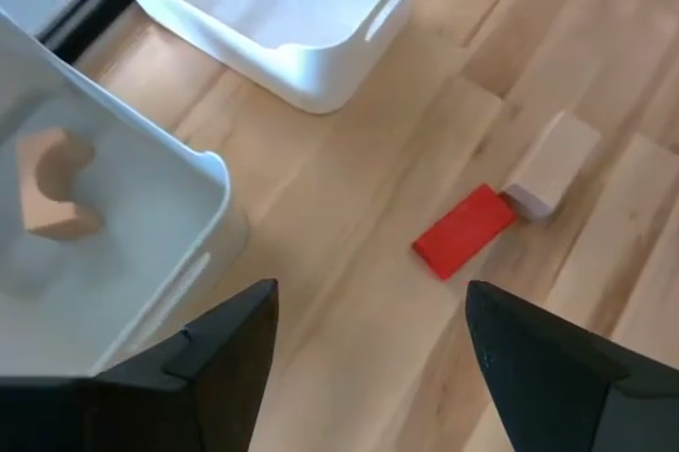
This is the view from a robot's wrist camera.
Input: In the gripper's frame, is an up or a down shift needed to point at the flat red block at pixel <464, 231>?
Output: down
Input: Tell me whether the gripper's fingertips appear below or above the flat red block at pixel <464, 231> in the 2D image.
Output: below
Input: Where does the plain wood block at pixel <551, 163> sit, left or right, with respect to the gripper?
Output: right
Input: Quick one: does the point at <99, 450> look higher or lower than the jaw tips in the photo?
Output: lower
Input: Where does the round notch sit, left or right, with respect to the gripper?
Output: left
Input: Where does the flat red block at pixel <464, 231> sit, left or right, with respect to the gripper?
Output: right
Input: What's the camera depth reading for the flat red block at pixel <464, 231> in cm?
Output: about 25.1 cm
